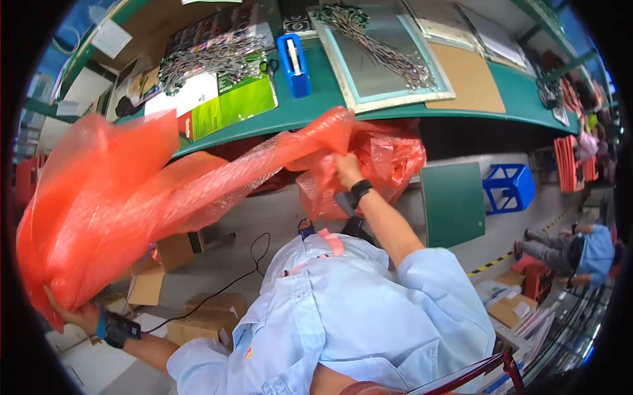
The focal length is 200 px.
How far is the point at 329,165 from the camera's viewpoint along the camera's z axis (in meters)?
0.558

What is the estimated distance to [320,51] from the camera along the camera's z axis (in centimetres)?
57.6

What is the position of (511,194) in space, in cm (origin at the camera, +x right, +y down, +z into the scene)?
(168.7, -0.2, 121.0)

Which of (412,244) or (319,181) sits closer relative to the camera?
(412,244)

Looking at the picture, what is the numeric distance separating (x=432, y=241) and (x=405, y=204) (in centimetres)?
53.9

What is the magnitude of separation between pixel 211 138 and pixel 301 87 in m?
0.330

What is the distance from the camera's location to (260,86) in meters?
0.569

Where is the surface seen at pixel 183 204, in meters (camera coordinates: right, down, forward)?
(-0.208, 0.015, 0.250)

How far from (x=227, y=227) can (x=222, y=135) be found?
2.687ft

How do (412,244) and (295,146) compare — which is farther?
(295,146)

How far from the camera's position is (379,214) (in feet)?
1.353

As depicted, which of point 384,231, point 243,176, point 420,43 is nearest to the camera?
point 243,176

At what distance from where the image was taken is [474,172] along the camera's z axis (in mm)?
838

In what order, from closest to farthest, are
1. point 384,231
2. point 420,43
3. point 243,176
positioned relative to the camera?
point 243,176
point 384,231
point 420,43

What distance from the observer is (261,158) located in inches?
13.92

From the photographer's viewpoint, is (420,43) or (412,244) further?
(420,43)

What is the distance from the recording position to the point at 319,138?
0.473 metres

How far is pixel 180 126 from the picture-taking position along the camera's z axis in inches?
22.15

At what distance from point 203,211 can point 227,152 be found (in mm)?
496

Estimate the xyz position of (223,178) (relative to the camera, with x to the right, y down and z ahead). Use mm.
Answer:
(-165, -28, 306)

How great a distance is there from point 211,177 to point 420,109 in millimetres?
634

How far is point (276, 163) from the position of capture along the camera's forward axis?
410mm

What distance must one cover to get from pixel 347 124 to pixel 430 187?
57.9 cm
